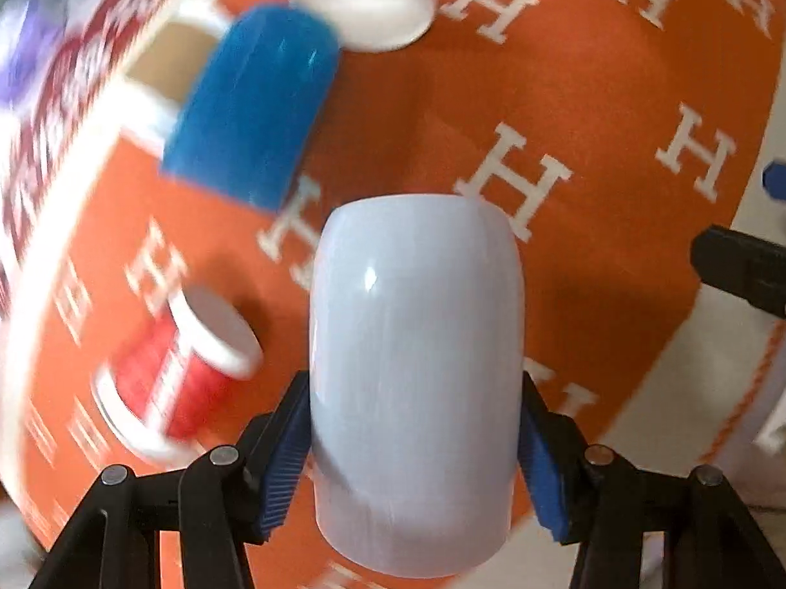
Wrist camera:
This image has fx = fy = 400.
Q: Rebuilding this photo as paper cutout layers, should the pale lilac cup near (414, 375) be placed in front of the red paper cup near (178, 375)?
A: yes
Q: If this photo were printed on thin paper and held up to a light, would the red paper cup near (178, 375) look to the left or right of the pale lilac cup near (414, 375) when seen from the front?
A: left
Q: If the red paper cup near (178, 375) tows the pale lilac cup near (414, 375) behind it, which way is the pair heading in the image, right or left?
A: left
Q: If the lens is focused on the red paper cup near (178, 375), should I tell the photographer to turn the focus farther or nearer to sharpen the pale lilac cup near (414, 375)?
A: nearer
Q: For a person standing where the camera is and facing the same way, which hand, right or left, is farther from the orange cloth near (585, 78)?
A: left
